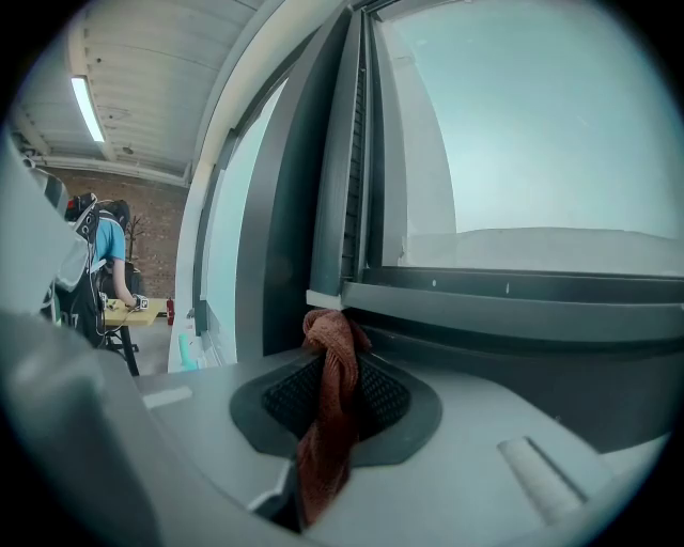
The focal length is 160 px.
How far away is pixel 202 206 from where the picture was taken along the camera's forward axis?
1.874 meters

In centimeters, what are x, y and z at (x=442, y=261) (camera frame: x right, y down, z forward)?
(9.2, -0.5, 13.2)

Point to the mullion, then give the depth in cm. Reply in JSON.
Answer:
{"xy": [290, 215], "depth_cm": 10.9}

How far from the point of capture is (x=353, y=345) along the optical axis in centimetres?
9.3

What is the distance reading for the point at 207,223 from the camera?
4.165 ft

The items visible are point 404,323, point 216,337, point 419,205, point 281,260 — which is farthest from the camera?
point 216,337

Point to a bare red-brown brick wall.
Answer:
(151,230)

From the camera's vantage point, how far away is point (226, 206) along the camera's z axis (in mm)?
883

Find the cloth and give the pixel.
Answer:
(323, 428)

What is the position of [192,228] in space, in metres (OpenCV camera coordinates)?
(-2.140, -0.556, 1.807)

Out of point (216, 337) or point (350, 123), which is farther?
point (216, 337)

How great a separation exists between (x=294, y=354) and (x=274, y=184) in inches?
4.49

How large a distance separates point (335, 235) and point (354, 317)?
5.6 centimetres

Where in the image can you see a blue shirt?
[108,247]

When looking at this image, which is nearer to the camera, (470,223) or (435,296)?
(435,296)

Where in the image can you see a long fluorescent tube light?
(89, 108)

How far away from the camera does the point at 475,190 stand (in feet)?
0.377

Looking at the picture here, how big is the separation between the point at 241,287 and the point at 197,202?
9.228 feet

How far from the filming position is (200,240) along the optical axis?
129.5 centimetres

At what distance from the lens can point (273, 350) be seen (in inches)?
4.06

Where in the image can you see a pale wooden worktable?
[128,318]

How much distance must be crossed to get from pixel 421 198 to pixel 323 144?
10.7 centimetres

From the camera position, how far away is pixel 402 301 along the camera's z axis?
73 millimetres
